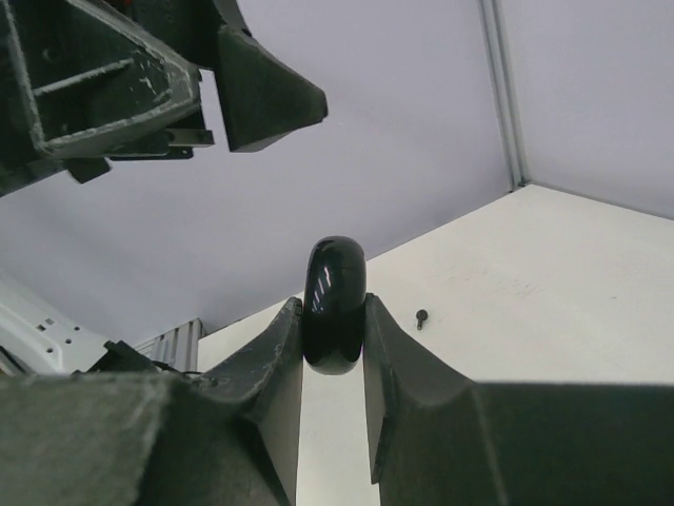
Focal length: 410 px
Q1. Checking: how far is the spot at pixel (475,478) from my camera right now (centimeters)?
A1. 3.9

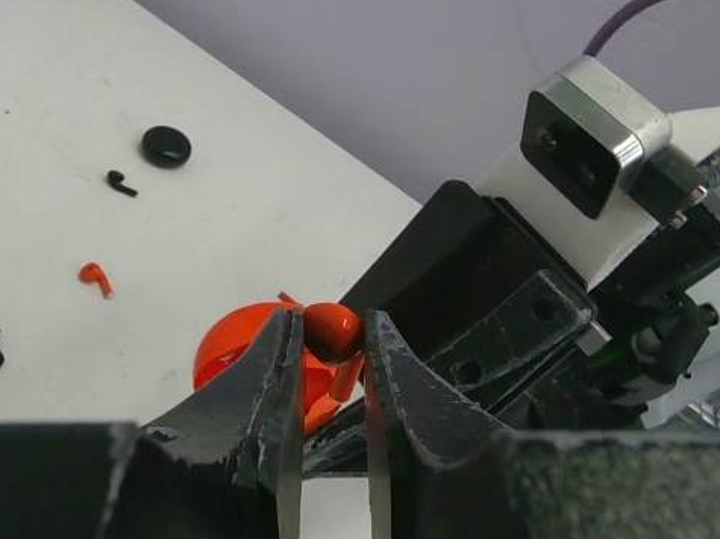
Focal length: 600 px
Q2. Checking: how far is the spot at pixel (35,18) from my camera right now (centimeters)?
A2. 62.6

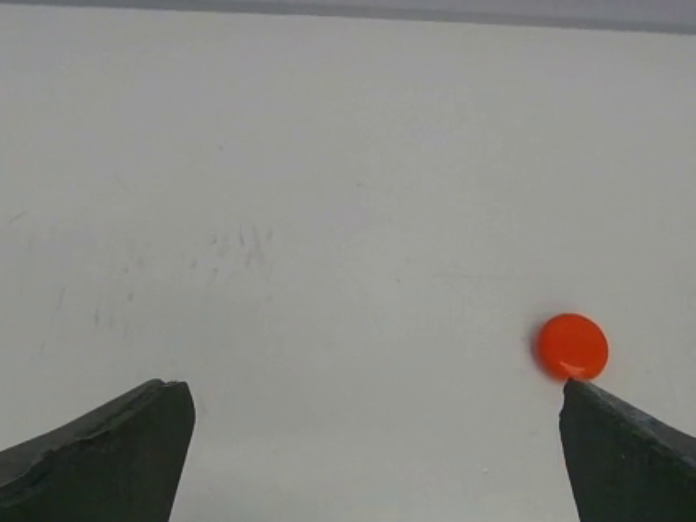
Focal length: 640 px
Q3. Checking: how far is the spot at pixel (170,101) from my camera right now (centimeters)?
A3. 52.1

